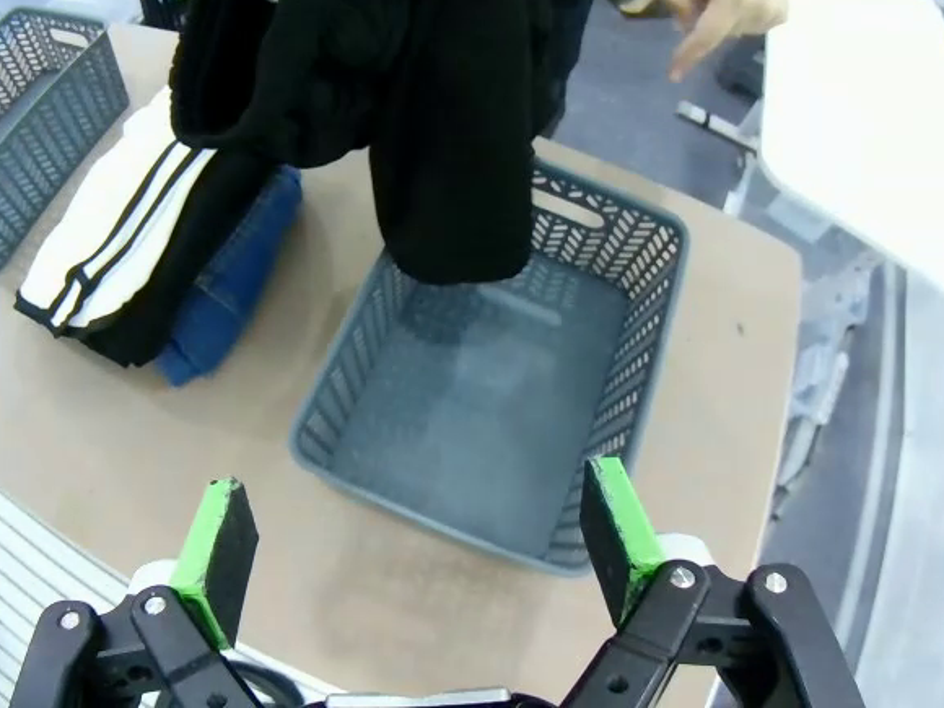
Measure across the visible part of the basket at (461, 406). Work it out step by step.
Actual size ≈ 31.8 cm
Opposite edges: (428, 526), (578, 178)
Size in pixels = √((578 - 428)² + (526 - 178)²) = 379 px
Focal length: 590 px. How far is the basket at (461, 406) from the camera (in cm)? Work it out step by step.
Depth = focal length · actual size / size in pixels = 590 · 31.8 / 379 = 49.5 cm
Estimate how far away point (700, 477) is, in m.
0.509
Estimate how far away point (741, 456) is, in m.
0.519
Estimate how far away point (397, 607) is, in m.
0.451
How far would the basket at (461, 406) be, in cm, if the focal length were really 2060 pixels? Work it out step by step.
Depth = focal length · actual size / size in pixels = 2060 · 31.8 / 379 = 172.8 cm
